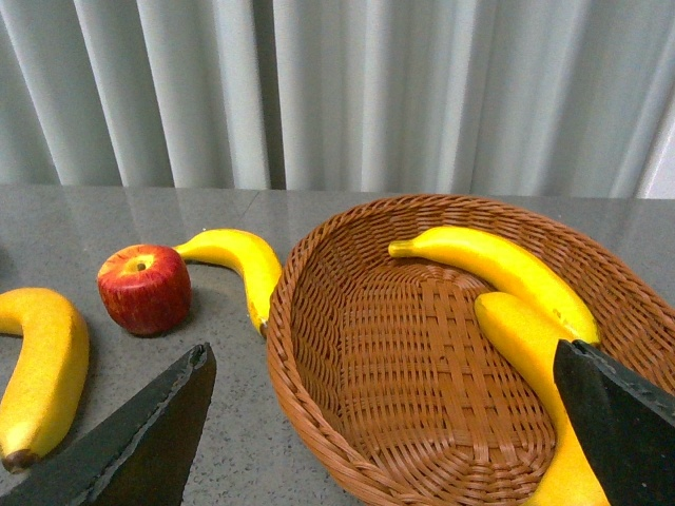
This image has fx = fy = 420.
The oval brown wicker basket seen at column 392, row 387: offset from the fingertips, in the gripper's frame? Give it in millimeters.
Go 28mm right, 147mm down and 125mm forward.

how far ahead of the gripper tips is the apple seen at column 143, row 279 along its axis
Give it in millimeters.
Approx. 196mm.

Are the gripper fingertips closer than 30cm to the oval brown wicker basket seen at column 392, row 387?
Yes

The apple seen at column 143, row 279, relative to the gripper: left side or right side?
Should be left.

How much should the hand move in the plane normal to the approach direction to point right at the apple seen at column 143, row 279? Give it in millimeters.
It's 159mm left and 107mm down.

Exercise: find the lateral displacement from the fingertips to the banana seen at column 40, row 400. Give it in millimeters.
Around 186mm left.

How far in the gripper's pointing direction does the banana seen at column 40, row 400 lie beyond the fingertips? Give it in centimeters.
9.6cm in the pointing direction.

